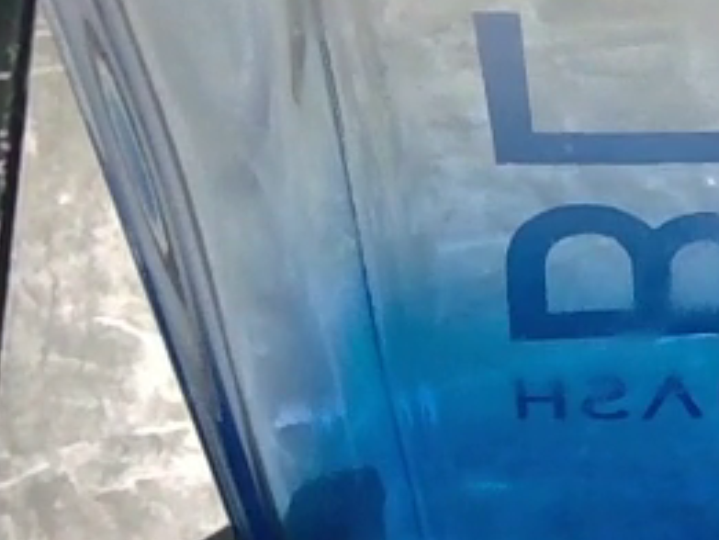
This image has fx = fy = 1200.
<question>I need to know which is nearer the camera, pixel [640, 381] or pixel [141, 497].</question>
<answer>pixel [640, 381]</answer>
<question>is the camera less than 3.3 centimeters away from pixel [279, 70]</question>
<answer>no</answer>
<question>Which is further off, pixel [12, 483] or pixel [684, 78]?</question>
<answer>pixel [12, 483]</answer>
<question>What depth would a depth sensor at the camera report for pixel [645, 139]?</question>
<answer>~7.9 centimeters</answer>
